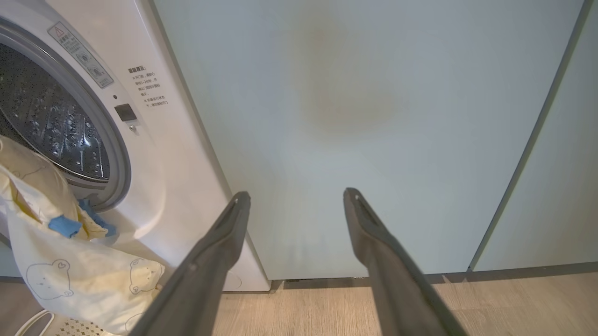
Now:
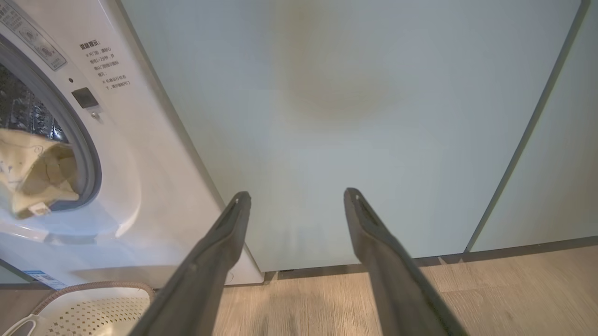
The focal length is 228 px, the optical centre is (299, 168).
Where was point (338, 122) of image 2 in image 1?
[346, 142]
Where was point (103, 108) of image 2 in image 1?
[141, 122]
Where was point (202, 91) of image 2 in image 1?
[228, 112]
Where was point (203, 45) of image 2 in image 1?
[233, 74]
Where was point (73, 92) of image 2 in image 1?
[115, 107]
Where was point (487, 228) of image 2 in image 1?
[489, 248]
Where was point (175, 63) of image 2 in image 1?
[208, 88]
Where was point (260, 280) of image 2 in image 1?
[267, 288]
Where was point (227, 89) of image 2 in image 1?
[250, 110]
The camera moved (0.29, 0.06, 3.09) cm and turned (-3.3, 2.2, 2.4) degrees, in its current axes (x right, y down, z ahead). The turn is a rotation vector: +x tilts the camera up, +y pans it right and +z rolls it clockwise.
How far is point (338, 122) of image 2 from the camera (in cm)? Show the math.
Same point in image 1: (346, 142)
Lens distortion: small
Without the rotation = (346, 142) rotated by (3.3, -2.2, -2.4) degrees = (336, 127)
Parallax in y = 127 - 122 = 5 px, too small to triangulate
Depth by eye ≈ 26.6 cm
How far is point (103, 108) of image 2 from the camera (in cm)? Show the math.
Same point in image 1: (141, 122)
Lens distortion: too large to triangulate
Depth by eye ≈ 26.7 cm
